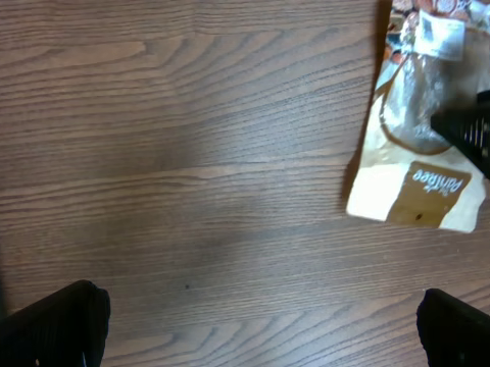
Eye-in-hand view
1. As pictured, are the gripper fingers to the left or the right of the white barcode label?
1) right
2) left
2) left
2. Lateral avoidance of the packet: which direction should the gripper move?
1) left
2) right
1) left
